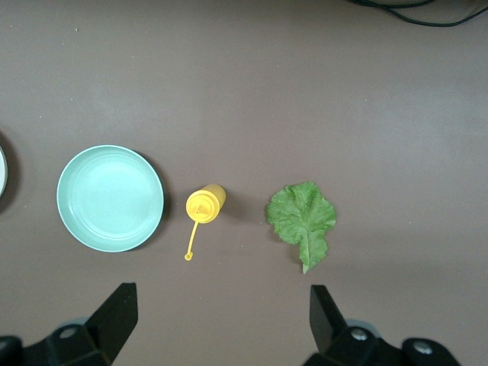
Suppose a hand passes sideways just in front of the lens, blocking the lettuce leaf earlier than the yellow squeeze bottle located at (203,202). From which side, left or right, did it enter?
(A) left
(B) right
(B) right
Judging by the camera image, is 'the gripper is not to the left of the lettuce leaf' false or true?
(A) false
(B) true
(A) false
